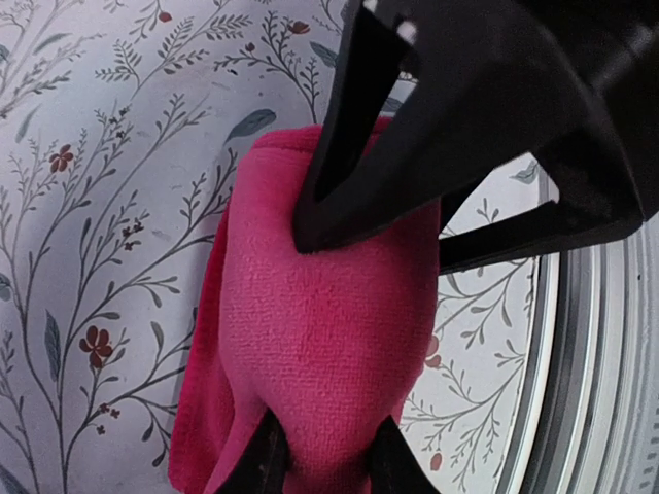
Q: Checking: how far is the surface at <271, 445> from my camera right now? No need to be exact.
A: 0.07 metres
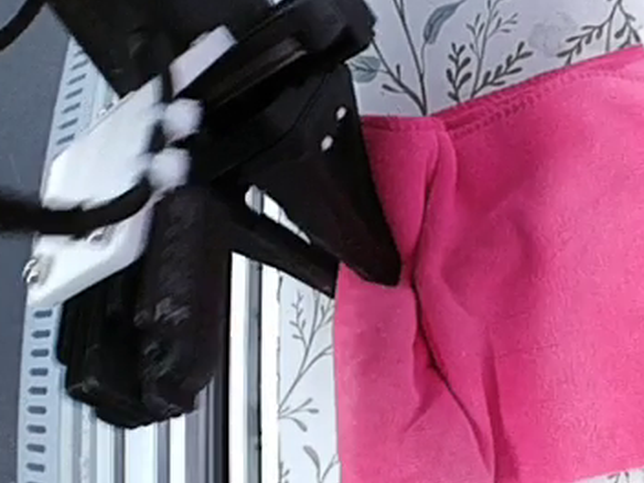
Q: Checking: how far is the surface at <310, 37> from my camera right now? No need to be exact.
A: 0.15 metres
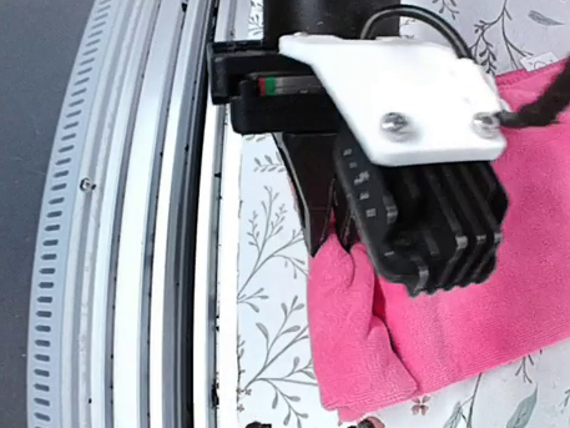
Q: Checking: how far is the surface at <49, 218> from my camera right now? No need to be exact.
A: 0.30 metres
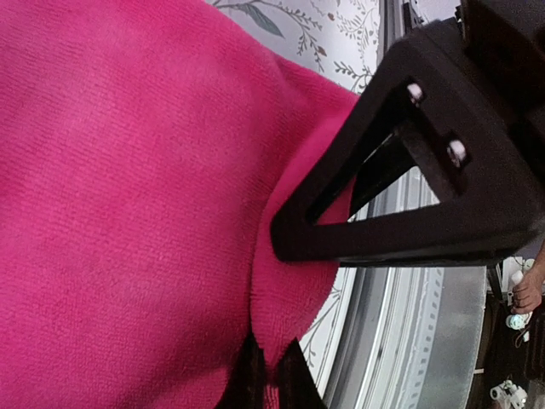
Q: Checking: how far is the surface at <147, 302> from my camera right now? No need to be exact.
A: 0.07 metres
